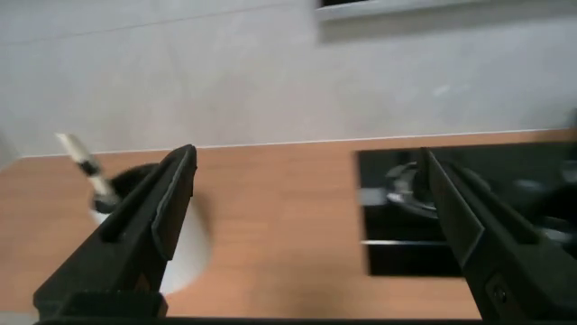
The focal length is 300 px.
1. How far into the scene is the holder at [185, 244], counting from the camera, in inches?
Looks like 20.5 in.
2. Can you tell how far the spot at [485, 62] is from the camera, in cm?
Roughly 73.1 cm.
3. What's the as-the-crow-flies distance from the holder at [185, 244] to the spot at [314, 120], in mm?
Roughly 511 mm in a straight line.
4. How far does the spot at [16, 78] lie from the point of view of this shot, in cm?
The camera is 94.8 cm from the spot at [16, 78].
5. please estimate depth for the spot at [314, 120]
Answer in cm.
The depth is 87.3 cm.
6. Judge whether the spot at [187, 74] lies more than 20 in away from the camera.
yep
